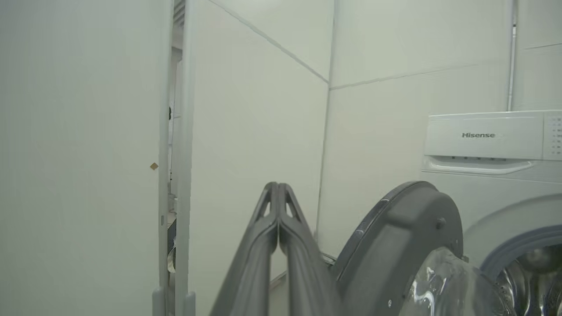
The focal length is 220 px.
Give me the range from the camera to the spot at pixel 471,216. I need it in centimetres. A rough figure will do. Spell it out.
Forty-three centimetres.
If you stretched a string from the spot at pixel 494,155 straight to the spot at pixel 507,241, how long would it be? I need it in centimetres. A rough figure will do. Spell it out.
Seventeen centimetres.
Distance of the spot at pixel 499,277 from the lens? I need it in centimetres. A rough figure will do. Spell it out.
Forty-one centimetres.
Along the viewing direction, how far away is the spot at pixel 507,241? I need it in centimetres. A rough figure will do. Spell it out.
Forty centimetres.
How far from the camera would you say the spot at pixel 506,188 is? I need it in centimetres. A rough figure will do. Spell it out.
Thirty-nine centimetres.
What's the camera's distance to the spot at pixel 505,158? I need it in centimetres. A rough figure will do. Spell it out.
Thirty-nine centimetres.
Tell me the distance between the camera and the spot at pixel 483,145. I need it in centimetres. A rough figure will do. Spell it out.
Forty-one centimetres.
